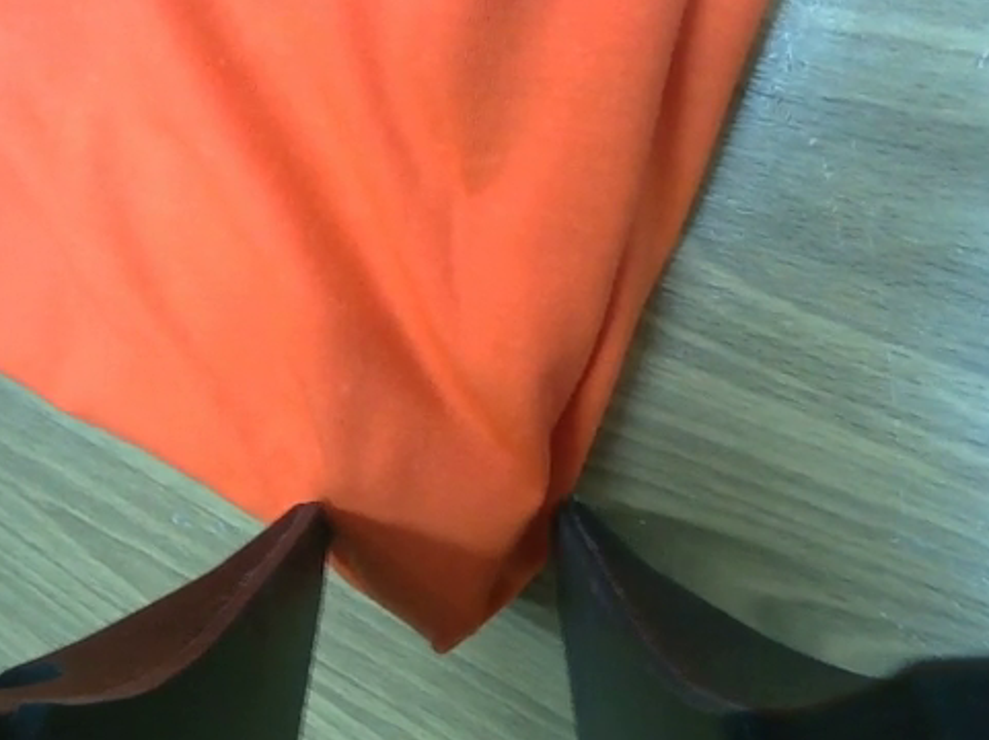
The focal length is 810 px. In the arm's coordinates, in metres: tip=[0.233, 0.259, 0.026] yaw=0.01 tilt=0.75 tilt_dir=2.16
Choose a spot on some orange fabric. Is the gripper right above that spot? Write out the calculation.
Orange fabric: at (311, 200)
Spot straight below the gripper: (437, 522)
Error right in the image ~ -0.025 m
Error up in the image ~ 0.057 m
Image right, in the arm's axes = (cos(yaw), sin(yaw)) = (cos(0.01), sin(0.01)) = (1.000, 0.010)
Image up, in the arm's axes = (-sin(yaw), cos(yaw)) = (-0.010, 1.000)
Move = error right * image right + error up * image up = -0.025 * (1.000, 0.010) + 0.057 * (-0.010, 1.000) = (-0.026, 0.057) m
Goal = tip + move = (0.233, 0.259) + (-0.026, 0.057) = (0.207, 0.316) m
Distance to move = sqrt((-0.026)**2 + 0.057**2) = 0.063 m
Lined up (within 0.02 m)? 0.063 >= 0.02, so no
